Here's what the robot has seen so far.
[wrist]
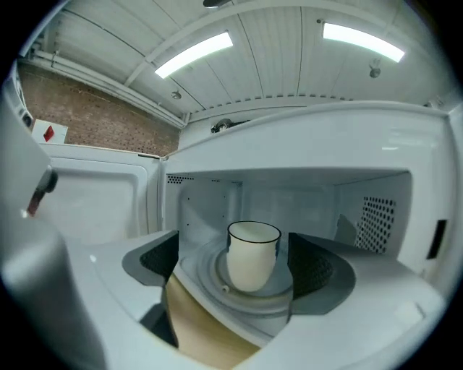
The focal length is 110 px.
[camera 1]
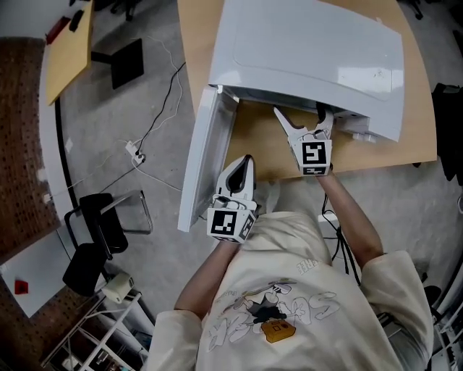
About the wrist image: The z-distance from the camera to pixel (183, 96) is 2.109 meters.
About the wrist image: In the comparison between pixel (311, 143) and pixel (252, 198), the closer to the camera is pixel (311, 143).
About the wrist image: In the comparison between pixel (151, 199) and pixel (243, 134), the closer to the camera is pixel (243, 134).
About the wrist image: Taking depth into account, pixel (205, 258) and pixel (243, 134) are 0.243 meters apart.
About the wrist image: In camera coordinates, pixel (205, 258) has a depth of 0.203 meters.
